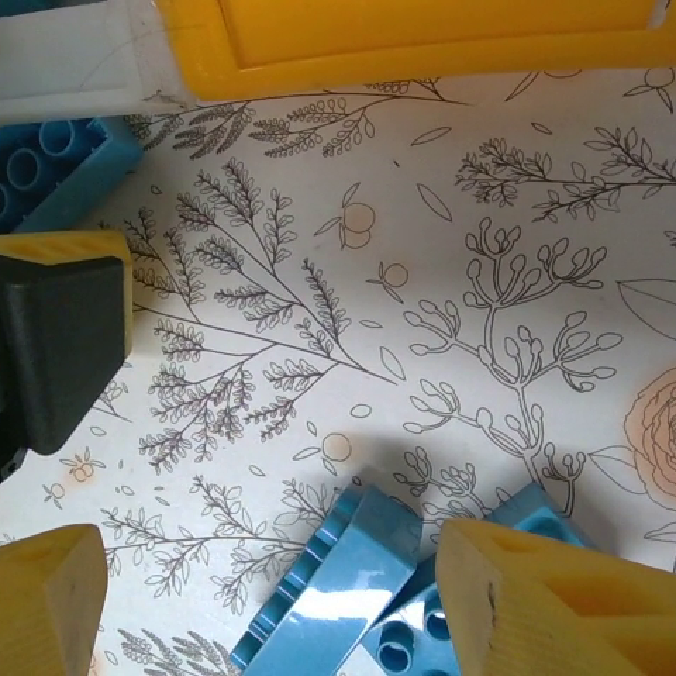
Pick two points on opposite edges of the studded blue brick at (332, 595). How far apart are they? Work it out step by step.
True size ≈ 2.5 cm
Edges: (291, 567), (372, 624)
Size in the image = √((372 − 291)² + (624 − 567)²) = 99 px
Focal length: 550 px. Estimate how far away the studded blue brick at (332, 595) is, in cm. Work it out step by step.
Depth = focal length × true size / size in the image = 550 × 2.5 / 99 = 13.9 cm
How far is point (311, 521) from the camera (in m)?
0.174
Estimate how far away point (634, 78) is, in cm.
13.8
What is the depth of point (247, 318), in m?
0.176
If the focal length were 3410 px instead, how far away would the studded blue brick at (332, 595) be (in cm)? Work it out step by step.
Depth = focal length × true size / size in the image = 3410 × 2.5 / 99 = 86.1 cm
